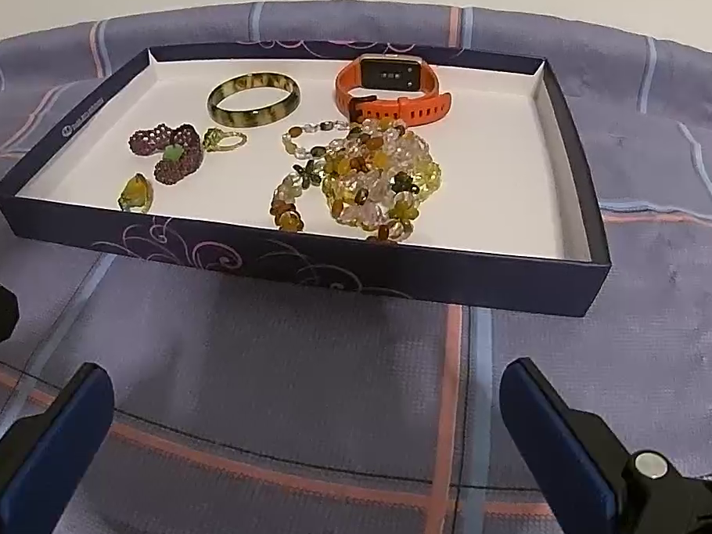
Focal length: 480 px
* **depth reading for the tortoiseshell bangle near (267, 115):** 0.29 m.
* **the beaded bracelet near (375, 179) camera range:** 0.21 m.
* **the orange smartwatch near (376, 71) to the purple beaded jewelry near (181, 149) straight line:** 0.14 m.
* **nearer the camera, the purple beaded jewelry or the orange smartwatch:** The purple beaded jewelry.
